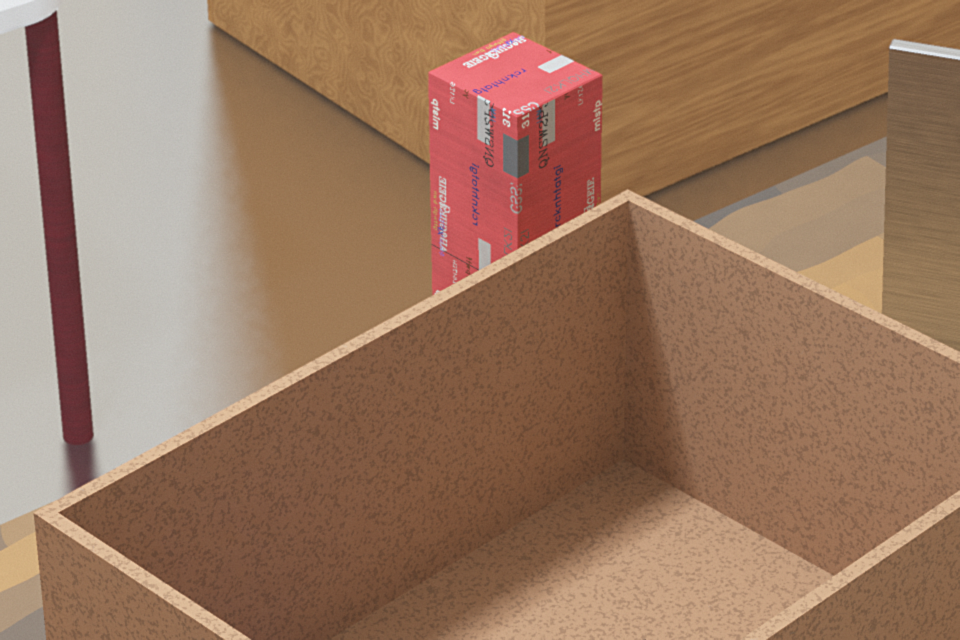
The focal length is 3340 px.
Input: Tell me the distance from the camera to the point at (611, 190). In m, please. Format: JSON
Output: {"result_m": 3.30}
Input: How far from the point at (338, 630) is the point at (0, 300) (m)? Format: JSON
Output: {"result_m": 1.53}
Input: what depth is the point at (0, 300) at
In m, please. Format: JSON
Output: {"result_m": 3.19}
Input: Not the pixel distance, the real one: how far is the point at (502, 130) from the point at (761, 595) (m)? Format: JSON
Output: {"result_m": 0.28}
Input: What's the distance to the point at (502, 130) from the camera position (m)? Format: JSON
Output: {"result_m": 1.78}
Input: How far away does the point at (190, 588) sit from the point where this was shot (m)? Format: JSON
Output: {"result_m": 1.62}
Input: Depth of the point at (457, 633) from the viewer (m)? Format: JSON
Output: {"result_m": 1.72}
